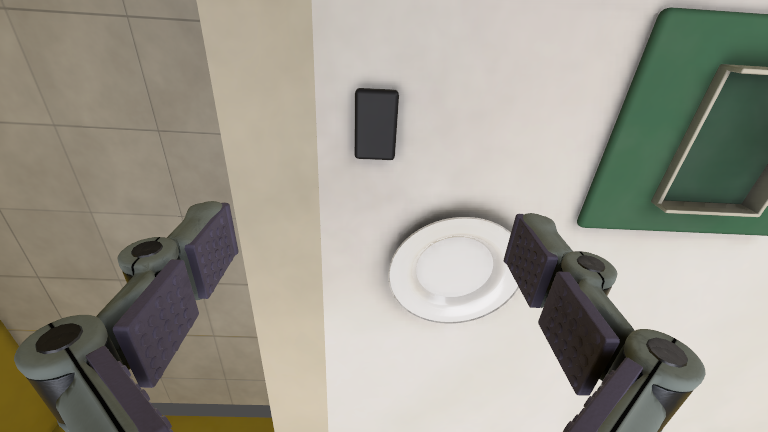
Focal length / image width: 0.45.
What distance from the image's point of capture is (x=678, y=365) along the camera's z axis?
0.254ft

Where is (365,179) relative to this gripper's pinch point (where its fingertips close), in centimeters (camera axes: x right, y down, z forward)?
(-1.1, -3.5, 14.2)

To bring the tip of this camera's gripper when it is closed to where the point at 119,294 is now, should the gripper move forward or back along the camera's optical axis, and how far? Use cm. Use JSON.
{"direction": "back", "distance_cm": 4.9}

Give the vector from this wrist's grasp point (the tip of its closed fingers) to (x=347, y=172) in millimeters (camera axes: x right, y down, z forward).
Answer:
(-25, -40, 139)

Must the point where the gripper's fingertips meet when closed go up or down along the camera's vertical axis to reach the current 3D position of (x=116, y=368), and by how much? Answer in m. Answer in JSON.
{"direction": "down", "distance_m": 0.025}

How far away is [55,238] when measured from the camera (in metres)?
1.266

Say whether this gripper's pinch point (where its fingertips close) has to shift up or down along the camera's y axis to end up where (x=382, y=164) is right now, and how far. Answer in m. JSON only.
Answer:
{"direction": "up", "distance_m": 0.046}

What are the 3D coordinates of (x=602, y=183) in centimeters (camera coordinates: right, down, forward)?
(16.8, -2.5, 27.5)

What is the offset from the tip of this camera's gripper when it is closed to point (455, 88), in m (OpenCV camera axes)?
(0.053, -0.094, 0.107)

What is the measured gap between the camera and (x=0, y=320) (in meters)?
1.468

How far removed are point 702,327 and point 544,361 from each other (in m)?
0.163

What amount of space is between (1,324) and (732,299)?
7.382ft

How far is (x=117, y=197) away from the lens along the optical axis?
1185 mm

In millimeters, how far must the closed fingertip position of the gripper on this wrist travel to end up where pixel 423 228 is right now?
153

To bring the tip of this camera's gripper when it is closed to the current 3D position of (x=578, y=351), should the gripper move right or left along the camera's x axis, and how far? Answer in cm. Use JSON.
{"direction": "right", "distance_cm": 5.6}

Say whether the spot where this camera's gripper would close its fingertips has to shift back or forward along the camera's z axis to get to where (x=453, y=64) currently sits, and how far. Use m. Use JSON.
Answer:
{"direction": "forward", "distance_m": 0.099}

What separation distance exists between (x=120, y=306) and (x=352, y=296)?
26.7 cm

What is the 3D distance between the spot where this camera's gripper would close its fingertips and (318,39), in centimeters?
15.5

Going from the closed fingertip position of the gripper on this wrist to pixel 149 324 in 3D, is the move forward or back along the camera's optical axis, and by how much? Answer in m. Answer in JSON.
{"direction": "back", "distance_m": 0.052}

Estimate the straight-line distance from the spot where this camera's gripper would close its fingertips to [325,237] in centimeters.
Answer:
17.7
